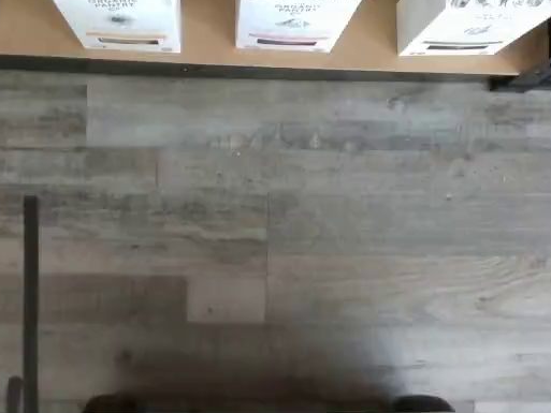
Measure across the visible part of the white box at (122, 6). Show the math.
True size ≈ 12.3 cm
Edges: (57, 6), (179, 6)
Size in the image = 179 − 57 = 122 px
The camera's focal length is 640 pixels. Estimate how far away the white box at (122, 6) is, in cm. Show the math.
Distance from the camera = focal length × true size / size in the image = 640 × 12.3 / 122 = 64.5 cm
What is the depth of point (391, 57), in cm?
81.6
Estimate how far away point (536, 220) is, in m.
0.89
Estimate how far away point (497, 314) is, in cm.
88.3
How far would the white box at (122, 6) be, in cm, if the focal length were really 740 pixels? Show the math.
Distance from the camera = focal length × true size / size in the image = 740 × 12.3 / 122 = 74.6 cm
